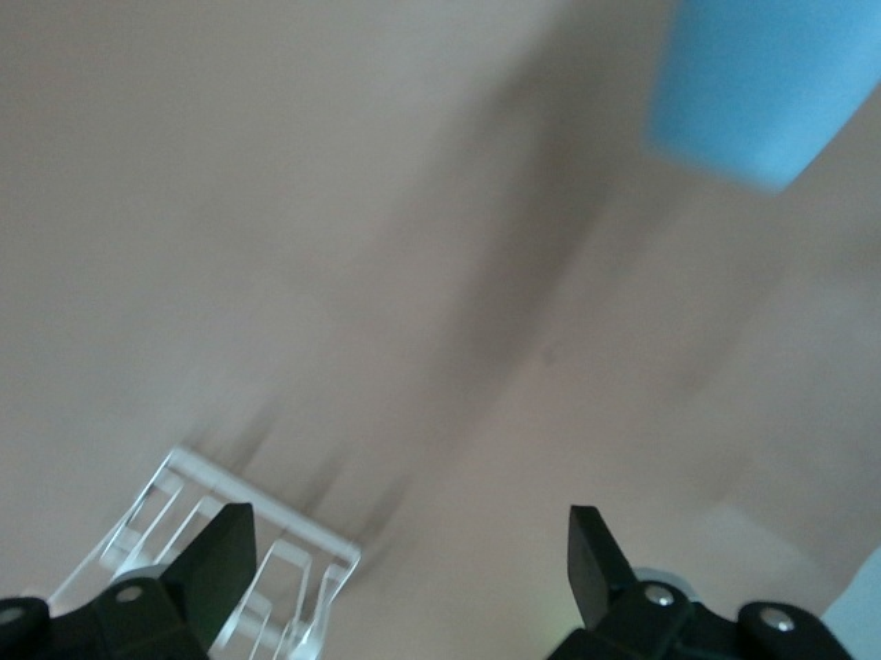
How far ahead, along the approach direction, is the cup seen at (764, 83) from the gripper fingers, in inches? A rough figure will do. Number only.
4
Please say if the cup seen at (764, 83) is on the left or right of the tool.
right
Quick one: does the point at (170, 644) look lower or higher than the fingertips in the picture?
lower
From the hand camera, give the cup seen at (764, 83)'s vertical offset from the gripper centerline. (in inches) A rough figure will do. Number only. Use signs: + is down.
-7
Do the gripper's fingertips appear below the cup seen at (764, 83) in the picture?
yes
